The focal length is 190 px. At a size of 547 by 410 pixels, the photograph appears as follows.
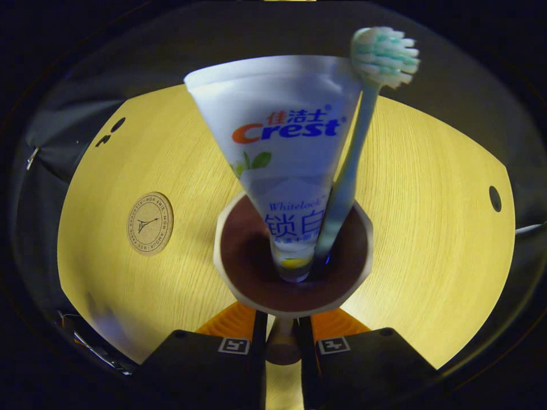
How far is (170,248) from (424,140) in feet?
1.296

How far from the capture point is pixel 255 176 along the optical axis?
57 millimetres

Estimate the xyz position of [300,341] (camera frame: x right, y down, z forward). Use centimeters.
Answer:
(1.3, 7.6, 6.6)

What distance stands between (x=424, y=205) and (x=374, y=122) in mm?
146

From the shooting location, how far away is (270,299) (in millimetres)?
85

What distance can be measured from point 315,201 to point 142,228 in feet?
0.797

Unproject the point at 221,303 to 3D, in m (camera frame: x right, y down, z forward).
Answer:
(-0.057, 0.120, 0.165)

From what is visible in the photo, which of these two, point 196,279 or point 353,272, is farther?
point 196,279

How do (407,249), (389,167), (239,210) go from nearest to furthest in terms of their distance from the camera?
(239,210) → (407,249) → (389,167)

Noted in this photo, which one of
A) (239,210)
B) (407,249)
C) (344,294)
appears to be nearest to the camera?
(344,294)

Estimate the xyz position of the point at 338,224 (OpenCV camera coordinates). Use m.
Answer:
(0.030, 0.010, 0.082)

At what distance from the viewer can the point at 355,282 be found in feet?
0.240

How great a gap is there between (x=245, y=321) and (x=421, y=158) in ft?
0.937

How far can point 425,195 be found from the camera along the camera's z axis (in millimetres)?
170

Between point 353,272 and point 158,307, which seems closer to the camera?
point 353,272

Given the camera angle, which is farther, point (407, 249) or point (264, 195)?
point (407, 249)

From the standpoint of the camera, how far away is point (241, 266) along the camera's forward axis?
95mm

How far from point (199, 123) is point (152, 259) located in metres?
0.229

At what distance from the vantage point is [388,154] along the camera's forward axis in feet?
0.628

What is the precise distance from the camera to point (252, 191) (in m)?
0.062

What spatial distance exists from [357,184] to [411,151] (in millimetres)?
112

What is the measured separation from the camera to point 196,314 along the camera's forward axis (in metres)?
0.164

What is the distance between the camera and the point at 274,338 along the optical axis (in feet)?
0.242
